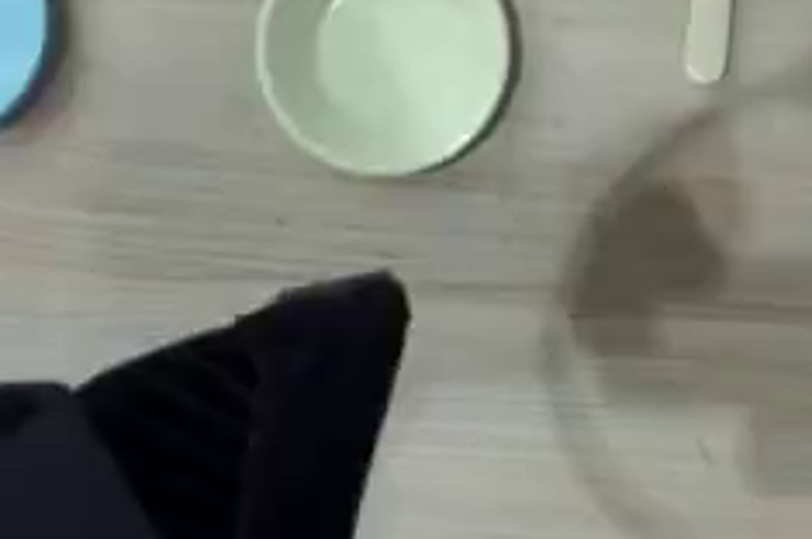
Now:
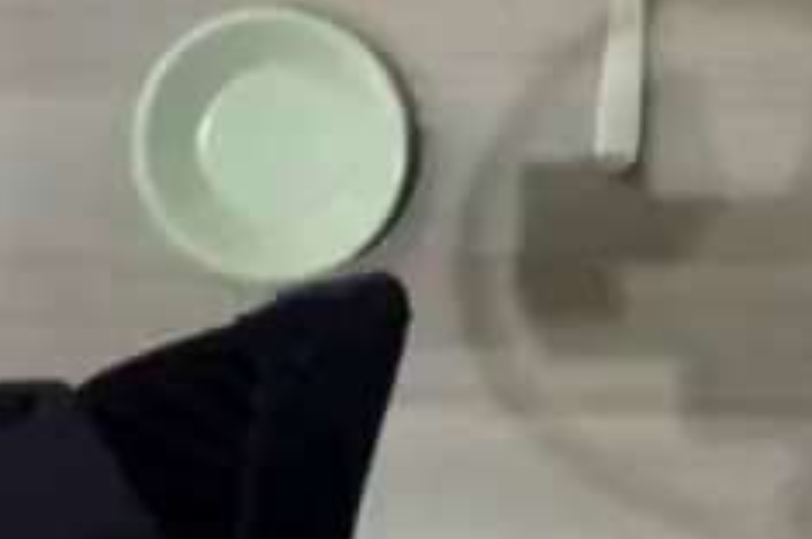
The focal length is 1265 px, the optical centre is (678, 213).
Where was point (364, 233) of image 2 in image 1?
[463, 136]
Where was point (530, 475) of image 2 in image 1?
[609, 375]
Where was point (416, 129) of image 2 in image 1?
[517, 39]
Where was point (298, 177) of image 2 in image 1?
[405, 81]
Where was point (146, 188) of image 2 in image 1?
[265, 84]
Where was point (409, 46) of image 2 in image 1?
out of view
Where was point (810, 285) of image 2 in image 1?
out of view
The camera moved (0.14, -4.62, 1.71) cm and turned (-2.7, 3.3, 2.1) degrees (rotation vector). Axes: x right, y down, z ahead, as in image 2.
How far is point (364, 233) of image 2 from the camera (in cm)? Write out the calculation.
Same point in image 1: (463, 136)
Lens distortion: small
With the camera's turn undone = (463, 136) rotated by (2.7, -3.3, -2.1) degrees = (382, 84)
Disparity in y = 84 - 233 = -149 px
Pixels from centre = 84 - 213 = -129 px
Depth = (focal length * move down - pixels from centre * move ahead) / disparity = (1265 * (-4.62) - (-129) * 1.71) / (-149) = (-5844.3 - (-220.59)) / (-149) = -5623.71 / (-149) = 37.7 cm
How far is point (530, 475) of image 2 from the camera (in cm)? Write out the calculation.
Same point in image 1: (609, 375)
Lens distortion: small
With the camera's turn undone = (609, 375) rotated by (2.7, -3.3, -2.1) degrees = (541, 319)
Disparity in y = 319 - 475 = -156 px
Pixels from centre = 319 - 213 = 106 px
Depth = (focal length * move down - pixels from centre * move ahead) / disparity = (1265 * (-4.62) - 106 * 1.71) / (-156) = (-5844.3 - 181.26) / (-156) = -6025.56 / (-156) = 38.6 cm
